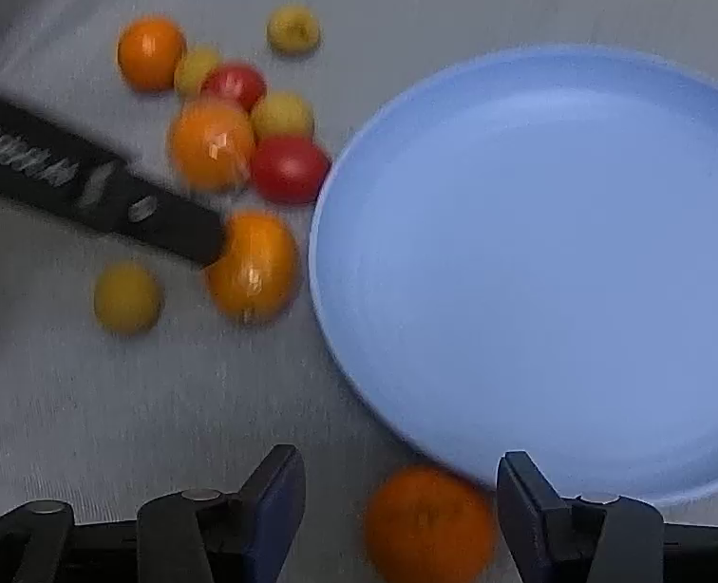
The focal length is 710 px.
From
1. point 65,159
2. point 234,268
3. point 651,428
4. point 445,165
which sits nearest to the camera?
point 65,159

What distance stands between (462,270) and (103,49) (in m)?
0.26

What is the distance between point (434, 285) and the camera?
259 mm

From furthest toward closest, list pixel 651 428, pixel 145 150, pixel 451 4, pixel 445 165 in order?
1. pixel 451 4
2. pixel 145 150
3. pixel 445 165
4. pixel 651 428

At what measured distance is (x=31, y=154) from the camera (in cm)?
13.0

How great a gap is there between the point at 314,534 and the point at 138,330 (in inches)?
4.14

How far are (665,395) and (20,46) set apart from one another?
44.2cm

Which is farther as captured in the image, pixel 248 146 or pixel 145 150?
pixel 145 150

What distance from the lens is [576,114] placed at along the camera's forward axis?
28.9 cm

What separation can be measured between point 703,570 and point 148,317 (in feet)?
0.73

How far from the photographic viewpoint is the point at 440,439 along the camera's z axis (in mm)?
214

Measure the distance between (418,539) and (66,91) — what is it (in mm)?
316

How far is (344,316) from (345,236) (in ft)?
0.12

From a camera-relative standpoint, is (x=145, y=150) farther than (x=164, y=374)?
Yes

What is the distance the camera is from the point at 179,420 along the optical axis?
0.25 meters

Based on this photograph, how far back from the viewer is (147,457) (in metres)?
0.24

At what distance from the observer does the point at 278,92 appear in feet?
1.10

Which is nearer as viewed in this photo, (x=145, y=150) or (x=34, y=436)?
(x=34, y=436)

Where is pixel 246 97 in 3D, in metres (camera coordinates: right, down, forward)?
(-0.052, -0.088, 0.312)

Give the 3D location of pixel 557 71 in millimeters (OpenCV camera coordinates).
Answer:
(85, -96, 289)

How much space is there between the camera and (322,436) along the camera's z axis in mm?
235

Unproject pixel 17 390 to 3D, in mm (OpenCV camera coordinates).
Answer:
(-141, 40, 267)

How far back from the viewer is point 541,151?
28.3cm
